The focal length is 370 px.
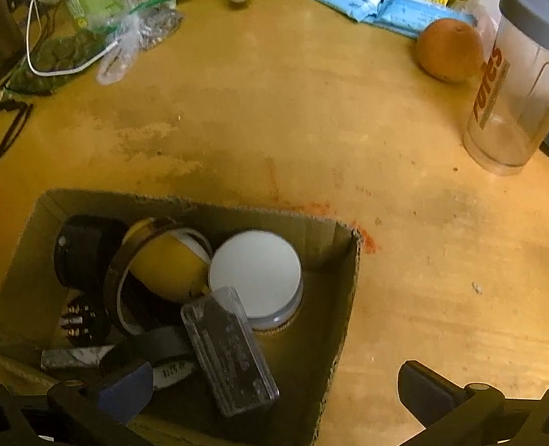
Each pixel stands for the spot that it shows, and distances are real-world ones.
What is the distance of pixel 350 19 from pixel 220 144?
11.20 inches

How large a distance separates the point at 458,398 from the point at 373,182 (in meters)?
0.251

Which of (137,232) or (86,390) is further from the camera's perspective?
(137,232)

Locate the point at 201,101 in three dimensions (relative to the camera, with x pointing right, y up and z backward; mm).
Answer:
(-79, 133, -391)

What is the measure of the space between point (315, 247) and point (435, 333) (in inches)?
4.41

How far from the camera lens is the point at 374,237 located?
0.294 m

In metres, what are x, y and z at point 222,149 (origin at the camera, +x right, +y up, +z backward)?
(-0.049, 0.070, -0.352)

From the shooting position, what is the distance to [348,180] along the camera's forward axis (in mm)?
324

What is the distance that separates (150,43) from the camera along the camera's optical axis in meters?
0.461

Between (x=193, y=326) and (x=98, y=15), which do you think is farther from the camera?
(x=98, y=15)

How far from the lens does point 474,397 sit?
7.8cm

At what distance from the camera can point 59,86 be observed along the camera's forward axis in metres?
0.448

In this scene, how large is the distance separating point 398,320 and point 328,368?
10.4 cm

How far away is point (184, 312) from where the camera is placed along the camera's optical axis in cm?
20.5

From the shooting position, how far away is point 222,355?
0.192 m

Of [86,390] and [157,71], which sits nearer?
[86,390]

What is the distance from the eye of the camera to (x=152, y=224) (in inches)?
8.69
